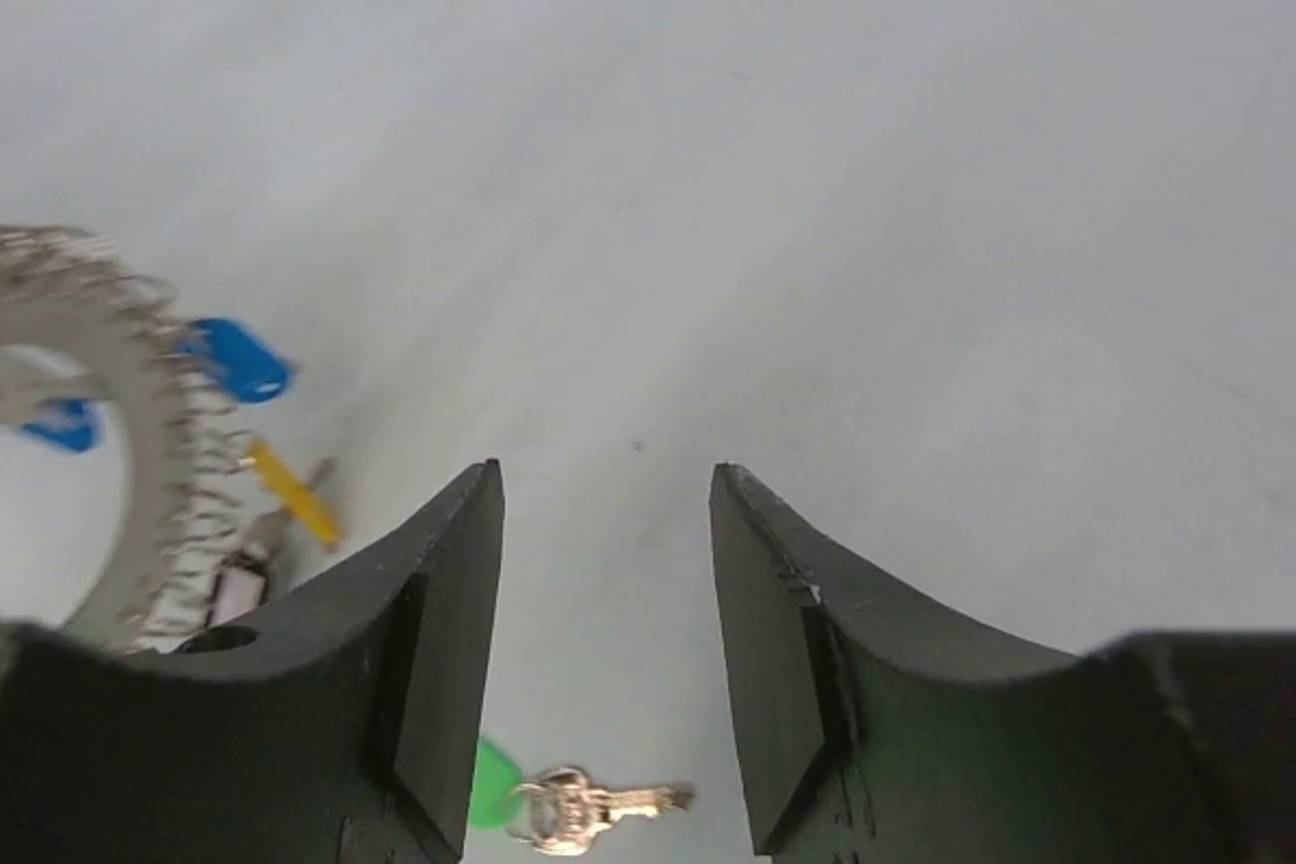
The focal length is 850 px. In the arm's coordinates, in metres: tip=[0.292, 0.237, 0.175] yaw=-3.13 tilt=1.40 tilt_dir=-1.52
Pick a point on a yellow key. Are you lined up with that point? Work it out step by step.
Yellow key: at (295, 490)
Where the gripper would land if lowered vertically: (702, 661)
Error right in the picture ≈ -0.146 m
Error up in the picture ≈ 0.062 m
Picture right, in the arm's axes = (cos(yaw), sin(yaw)) = (cos(-3.13), sin(-3.13)) = (-1.000, -0.012)
Picture up, in the arm's axes = (-sin(yaw), cos(yaw)) = (0.012, -1.000)
Move = error right * picture right + error up * picture up = -0.146 * (-1.000, -0.012) + 0.062 * (0.012, -1.000) = (0.147, -0.060) m
Goal = tip + move = (0.292, 0.237) + (0.147, -0.060) = (0.439, 0.177) m
Distance to move = sqrt(0.147^2 + (-0.060)^2) = 0.159 m
Lined up (within 0.02 m)? 0.159 >= 0.02, so no
